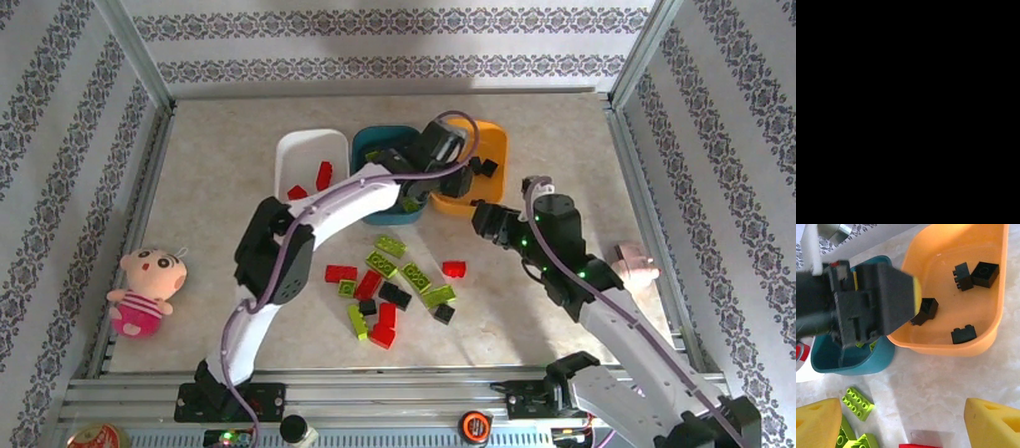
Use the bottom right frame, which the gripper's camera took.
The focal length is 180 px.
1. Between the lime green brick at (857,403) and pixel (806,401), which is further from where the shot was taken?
Pixel (806,401)
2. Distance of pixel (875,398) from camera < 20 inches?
Yes
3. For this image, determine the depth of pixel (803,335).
141 millimeters
